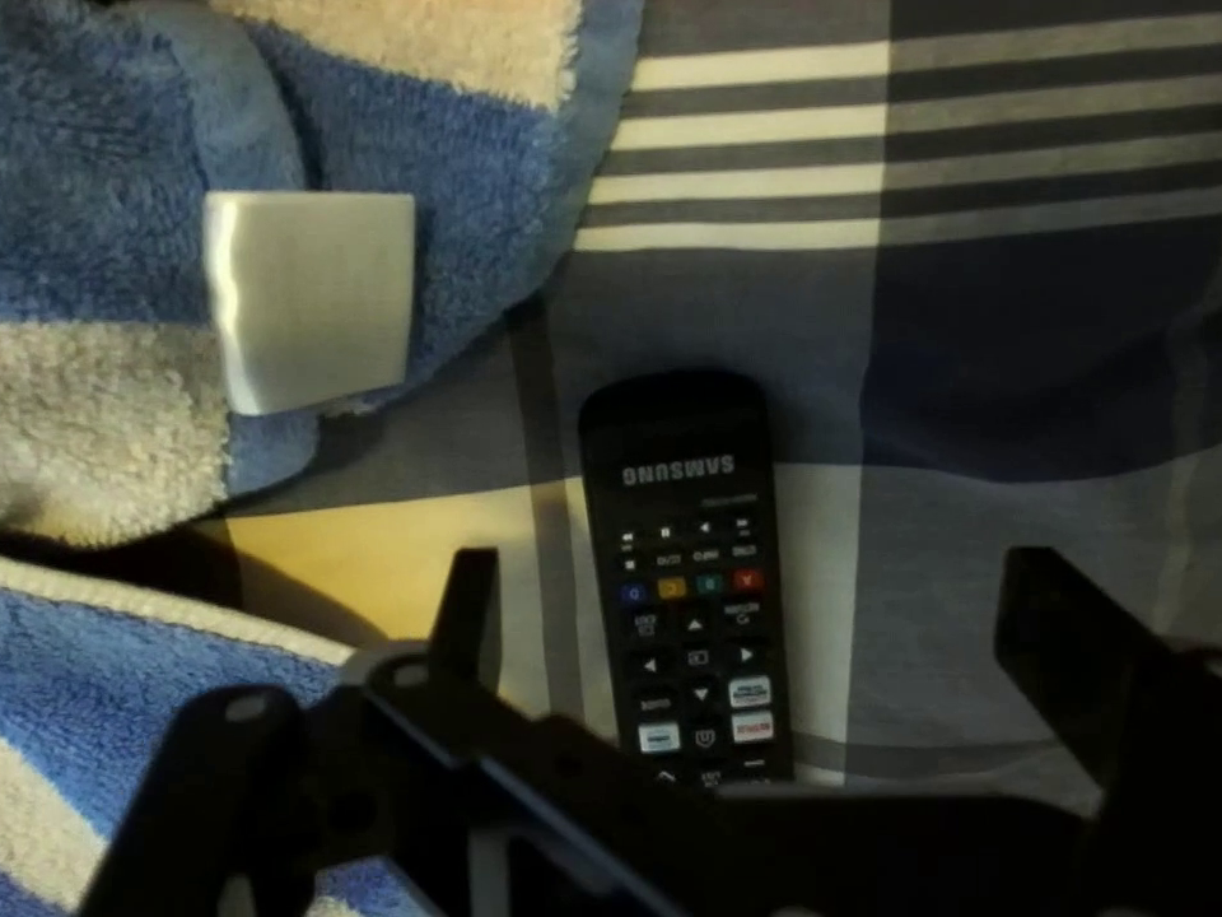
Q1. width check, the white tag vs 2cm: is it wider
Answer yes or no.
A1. yes

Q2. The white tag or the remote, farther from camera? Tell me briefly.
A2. the remote

